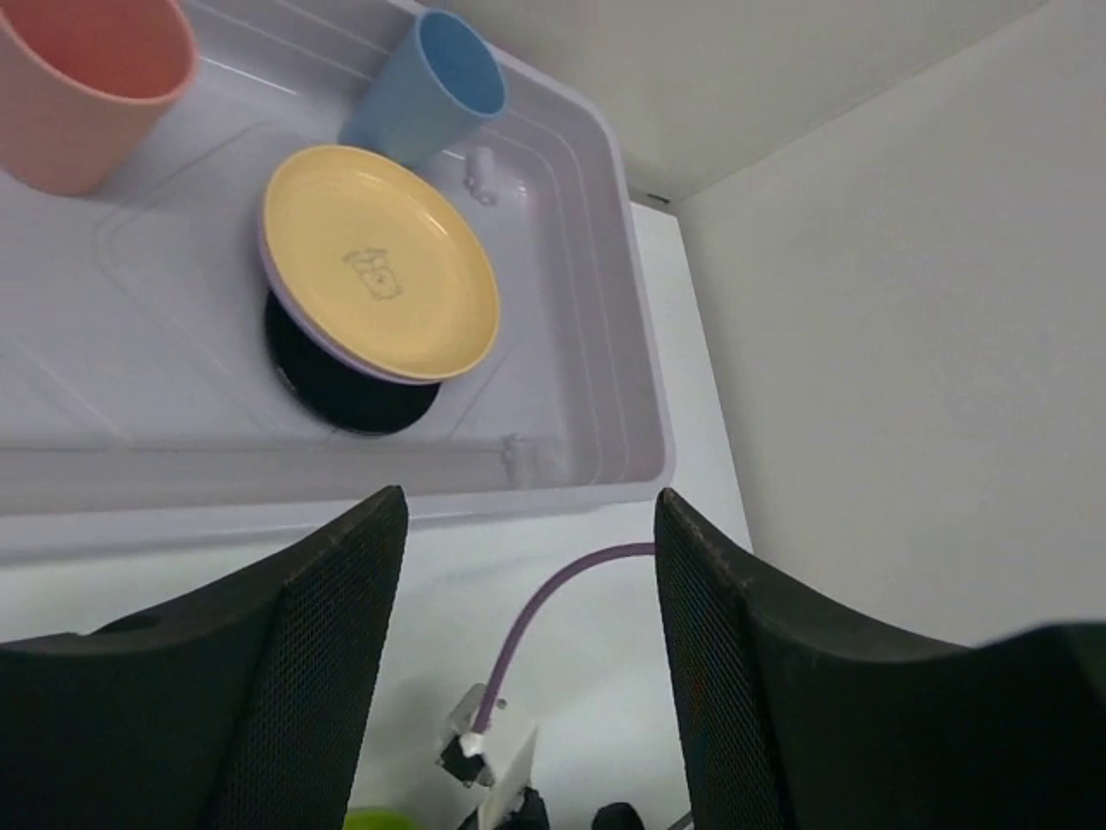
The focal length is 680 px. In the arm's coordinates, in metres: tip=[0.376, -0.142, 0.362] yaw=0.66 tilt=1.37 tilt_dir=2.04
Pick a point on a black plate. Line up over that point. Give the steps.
Black plate: pixel (355, 402)
Going straight down, the gripper lands at: (112, 622)
Error right in the image ≈ 0.111 m
Error up in the image ≈ 0.164 m
Image right, in the arm's axes = (cos(yaw), sin(yaw)) = (cos(0.66), sin(0.66)) = (0.790, 0.613)
Image up, in the arm's axes = (-sin(yaw), cos(yaw)) = (-0.613, 0.790)
Move = error right × image right + error up × image up = 0.111 × (0.790, 0.613) + 0.164 × (-0.613, 0.790) = (-0.013, 0.198) m
Target = tip + move = (0.376, -0.142) + (-0.013, 0.198) = (0.363, 0.056) m
Length of the move = √((-0.013)² + 0.198²) = 0.198 m
Already lined up (within 0.02 m)? 0.198 ≥ 0.02, so no
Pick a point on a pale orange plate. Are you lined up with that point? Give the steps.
Pale orange plate: pixel (377, 263)
Going straight down, the gripper lands at: (112, 622)
Error right in the image ≈ 0.106 m
Error up in the image ≈ 0.276 m
Image right, in the arm's axes = (cos(yaw), sin(yaw)) = (cos(0.66), sin(0.66)) = (0.790, 0.613)
Image up, in the arm's axes = (-sin(yaw), cos(yaw)) = (-0.613, 0.790)
Move = error right × image right + error up × image up = 0.106 × (0.790, 0.613) + 0.276 × (-0.613, 0.790) = (-0.085, 0.283) m
Target = tip + move = (0.376, -0.142) + (-0.085, 0.283) = (0.291, 0.141) m
Length of the move = √((-0.085)² + 0.283²) = 0.295 m
Lined up (within 0.02 m)? 0.295 ≥ 0.02, so no
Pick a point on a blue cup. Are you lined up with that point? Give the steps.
Blue cup: pixel (439, 87)
Going straight down, the gripper lands at: (112, 622)
Error right in the image ≈ 0.083 m
Error up in the image ≈ 0.362 m
Image right, in the arm's axes = (cos(yaw), sin(yaw)) = (cos(0.66), sin(0.66)) = (0.790, 0.613)
Image up, in the arm's axes = (-sin(yaw), cos(yaw)) = (-0.613, 0.790)
Move = error right × image right + error up × image up = 0.083 × (0.790, 0.613) + 0.362 × (-0.613, 0.790) = (-0.156, 0.337) m
Target = tip + move = (0.376, -0.142) + (-0.156, 0.337) = (0.220, 0.195) m
Length of the move = √((-0.156)² + 0.337²) = 0.371 m
Lined up (within 0.02 m)? 0.371 ≥ 0.02, so no
